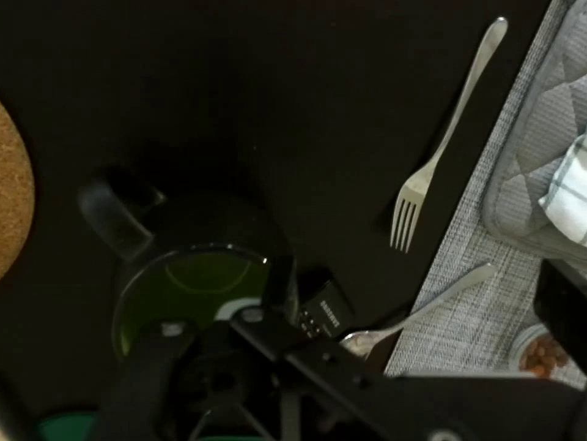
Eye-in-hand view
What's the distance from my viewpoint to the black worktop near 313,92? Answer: about 30.5 centimetres
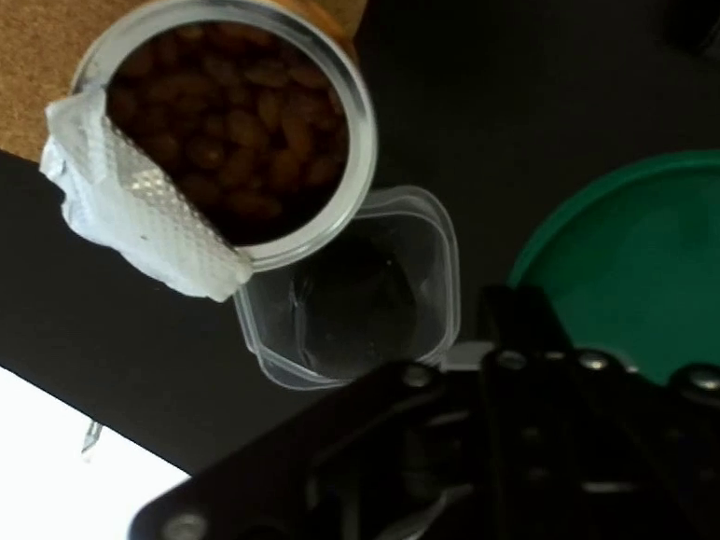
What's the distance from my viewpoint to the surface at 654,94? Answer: about 27.8 centimetres
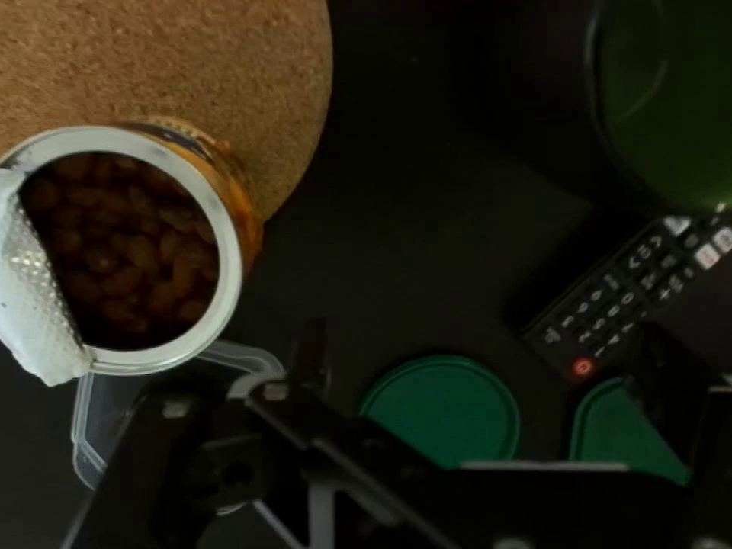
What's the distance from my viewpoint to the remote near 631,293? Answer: about 25.5 centimetres
